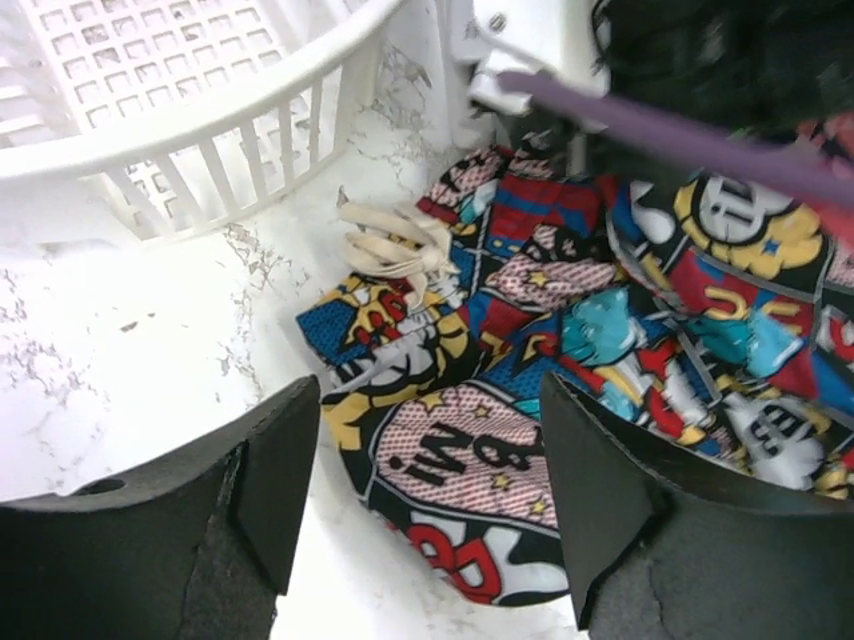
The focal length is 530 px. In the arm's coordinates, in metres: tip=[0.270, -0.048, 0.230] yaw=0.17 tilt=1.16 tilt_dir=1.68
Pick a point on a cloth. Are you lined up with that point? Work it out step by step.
Cloth: pixel (710, 347)
Going straight down, the gripper lands at: (398, 430)
Gap right in the picture ≈ 0.213 m
Gap up in the picture ≈ 0.057 m
Picture right, in the arm's axes = (cos(yaw), sin(yaw)) = (cos(0.17), sin(0.17)) = (0.986, 0.169)
Picture up, in the arm's axes = (-sin(yaw), cos(yaw)) = (-0.169, 0.986)
Move = gap right · picture right + gap up · picture up = 0.213 · (0.986, 0.169) + 0.057 · (-0.169, 0.986) = (0.200, 0.092) m
Goal = tip + move = (0.270, -0.048) + (0.200, 0.092) = (0.470, 0.044) m
Distance to move = √(0.200² + 0.092²) = 0.220 m
Lined up (within 0.02 m)? 0.220 ≥ 0.02, so no
